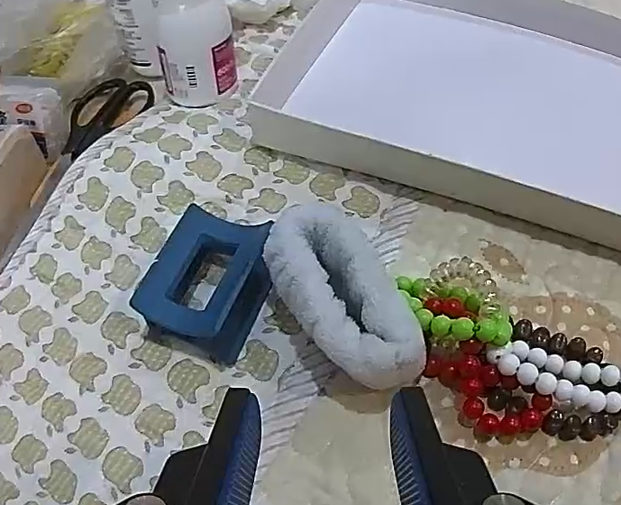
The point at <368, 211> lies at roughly 30 cm from the camera.
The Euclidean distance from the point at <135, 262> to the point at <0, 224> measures 9 cm.
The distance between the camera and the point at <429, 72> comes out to 36 cm.
